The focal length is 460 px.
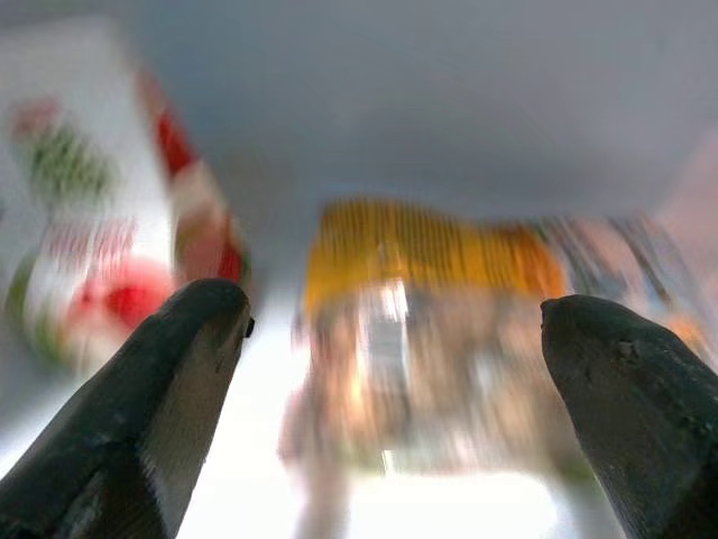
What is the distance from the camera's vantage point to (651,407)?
0.064 m

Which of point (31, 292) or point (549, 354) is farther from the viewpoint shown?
point (31, 292)

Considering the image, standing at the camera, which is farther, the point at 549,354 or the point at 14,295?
the point at 14,295

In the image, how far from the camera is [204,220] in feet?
0.535

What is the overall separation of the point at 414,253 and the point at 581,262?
68 millimetres

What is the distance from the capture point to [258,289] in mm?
193

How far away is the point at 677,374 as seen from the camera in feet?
0.209

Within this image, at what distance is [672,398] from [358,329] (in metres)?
0.098

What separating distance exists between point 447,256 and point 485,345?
0.041 metres

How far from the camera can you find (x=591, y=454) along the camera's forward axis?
8.1cm

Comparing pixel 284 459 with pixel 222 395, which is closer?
pixel 222 395

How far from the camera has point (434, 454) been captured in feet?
0.467

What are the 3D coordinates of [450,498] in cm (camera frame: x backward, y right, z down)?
(-13.5, 2.7, 7.0)

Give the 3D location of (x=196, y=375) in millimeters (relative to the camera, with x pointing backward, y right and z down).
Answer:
(-73, -26, 18)

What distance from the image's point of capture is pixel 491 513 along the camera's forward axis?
13.2 cm

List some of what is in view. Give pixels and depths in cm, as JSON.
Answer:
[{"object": "flat yellow snack packet", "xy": [426, 286], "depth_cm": 16.1}]

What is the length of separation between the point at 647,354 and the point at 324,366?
0.097 m

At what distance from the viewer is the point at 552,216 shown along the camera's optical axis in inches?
9.30
